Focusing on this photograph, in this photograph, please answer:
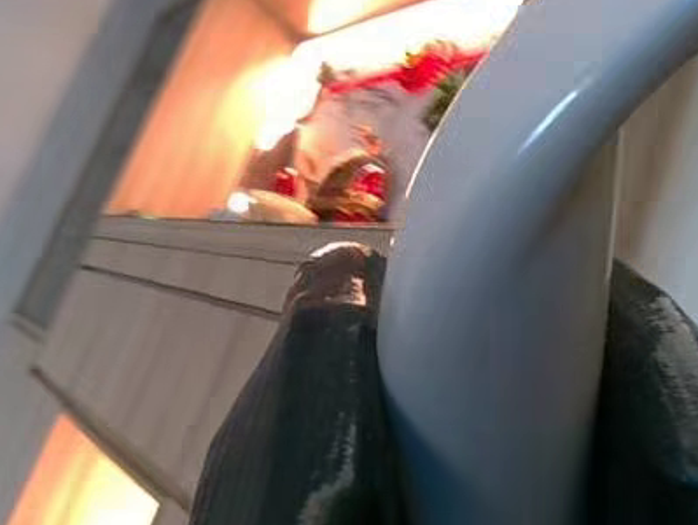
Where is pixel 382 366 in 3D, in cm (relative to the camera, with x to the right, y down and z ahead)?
(0.3, 1.0, 6.6)

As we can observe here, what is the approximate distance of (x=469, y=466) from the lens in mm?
65

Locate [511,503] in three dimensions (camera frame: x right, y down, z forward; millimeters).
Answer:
(15, 23, 66)

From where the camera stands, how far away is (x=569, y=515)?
6.7 cm

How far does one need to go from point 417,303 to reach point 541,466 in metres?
0.02

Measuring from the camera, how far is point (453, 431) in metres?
0.06

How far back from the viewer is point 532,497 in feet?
0.21

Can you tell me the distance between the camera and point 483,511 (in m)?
0.07

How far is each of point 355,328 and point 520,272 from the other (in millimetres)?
17

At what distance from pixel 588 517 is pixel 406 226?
0.03m

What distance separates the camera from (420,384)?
63mm

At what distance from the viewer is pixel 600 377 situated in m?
0.07

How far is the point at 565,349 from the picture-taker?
6.0cm

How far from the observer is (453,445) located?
0.06 meters

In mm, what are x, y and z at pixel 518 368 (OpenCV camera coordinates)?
(15, 9, 61)

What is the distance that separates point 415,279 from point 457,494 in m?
0.02
